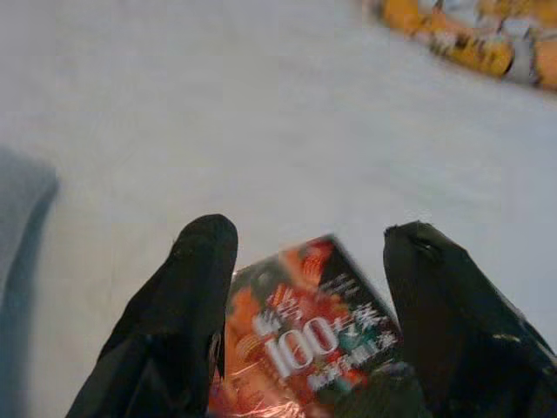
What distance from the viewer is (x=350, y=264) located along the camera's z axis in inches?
10.36

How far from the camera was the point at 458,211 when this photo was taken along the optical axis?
12.59 inches

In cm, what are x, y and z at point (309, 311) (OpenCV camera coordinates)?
(1.8, 6.6, 23.2)

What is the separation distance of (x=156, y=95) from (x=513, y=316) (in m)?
0.418

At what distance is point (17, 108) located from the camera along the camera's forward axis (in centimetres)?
36.1

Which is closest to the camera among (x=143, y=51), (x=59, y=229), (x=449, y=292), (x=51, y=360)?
(x=449, y=292)

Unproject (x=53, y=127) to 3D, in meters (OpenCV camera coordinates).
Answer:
(-0.224, -0.082, 0.344)

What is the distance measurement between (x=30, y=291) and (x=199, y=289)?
0.701 feet

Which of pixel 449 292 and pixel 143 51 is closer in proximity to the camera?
pixel 449 292

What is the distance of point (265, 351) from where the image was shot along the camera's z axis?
8.33 inches

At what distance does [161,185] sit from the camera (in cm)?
30.4

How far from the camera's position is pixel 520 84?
509 mm

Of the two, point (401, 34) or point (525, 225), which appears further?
point (401, 34)

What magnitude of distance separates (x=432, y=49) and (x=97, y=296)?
1.912 feet

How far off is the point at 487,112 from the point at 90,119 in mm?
469

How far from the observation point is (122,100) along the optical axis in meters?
0.391

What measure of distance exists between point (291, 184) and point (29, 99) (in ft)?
0.980

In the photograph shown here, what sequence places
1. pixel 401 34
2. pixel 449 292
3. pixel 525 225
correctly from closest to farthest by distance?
pixel 449 292
pixel 525 225
pixel 401 34

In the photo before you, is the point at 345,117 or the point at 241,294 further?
the point at 345,117

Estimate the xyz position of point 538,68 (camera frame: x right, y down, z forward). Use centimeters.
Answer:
(36.0, -20.0, 49.4)

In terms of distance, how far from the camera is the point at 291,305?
0.767 feet

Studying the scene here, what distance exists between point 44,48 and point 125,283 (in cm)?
39.9

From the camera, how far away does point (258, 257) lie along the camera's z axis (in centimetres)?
25.9
